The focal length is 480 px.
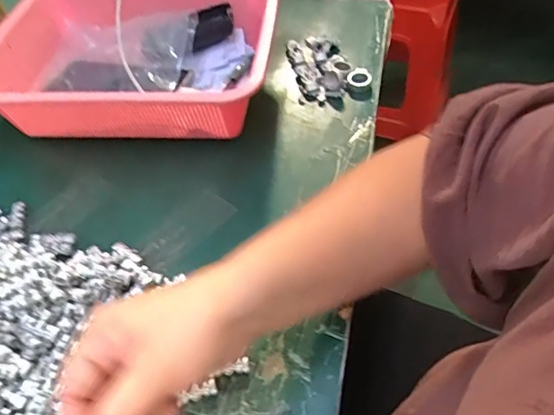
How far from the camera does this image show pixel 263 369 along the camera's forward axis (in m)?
0.347

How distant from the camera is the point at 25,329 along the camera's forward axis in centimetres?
34.4

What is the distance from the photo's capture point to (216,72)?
53.4cm

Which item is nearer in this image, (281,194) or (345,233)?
(345,233)

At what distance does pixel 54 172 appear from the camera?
0.479 m

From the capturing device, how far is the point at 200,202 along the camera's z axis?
445 mm

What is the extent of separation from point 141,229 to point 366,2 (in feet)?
1.372

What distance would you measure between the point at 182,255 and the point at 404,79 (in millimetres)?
1097

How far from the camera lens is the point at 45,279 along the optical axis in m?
0.368

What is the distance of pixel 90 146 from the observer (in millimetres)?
494

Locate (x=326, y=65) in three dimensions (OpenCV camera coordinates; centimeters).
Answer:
(5.5, -16.0, 54.1)

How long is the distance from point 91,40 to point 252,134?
9.10 inches

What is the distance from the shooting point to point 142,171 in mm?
466

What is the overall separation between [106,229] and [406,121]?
3.431 ft

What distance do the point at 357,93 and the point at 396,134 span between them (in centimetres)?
86.6

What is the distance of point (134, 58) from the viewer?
554mm

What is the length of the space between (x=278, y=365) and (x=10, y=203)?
1.009ft

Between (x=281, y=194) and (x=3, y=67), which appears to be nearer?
(x=281, y=194)

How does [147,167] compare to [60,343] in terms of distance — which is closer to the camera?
[60,343]

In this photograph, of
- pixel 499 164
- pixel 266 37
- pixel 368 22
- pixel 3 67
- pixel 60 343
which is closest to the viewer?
pixel 499 164

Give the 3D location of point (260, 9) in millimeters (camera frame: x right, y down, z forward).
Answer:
(-19, -225, 544)

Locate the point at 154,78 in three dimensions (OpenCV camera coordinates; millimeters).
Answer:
(-126, -132, 487)

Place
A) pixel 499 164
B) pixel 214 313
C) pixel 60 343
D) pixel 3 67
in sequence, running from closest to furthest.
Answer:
pixel 214 313 → pixel 499 164 → pixel 60 343 → pixel 3 67
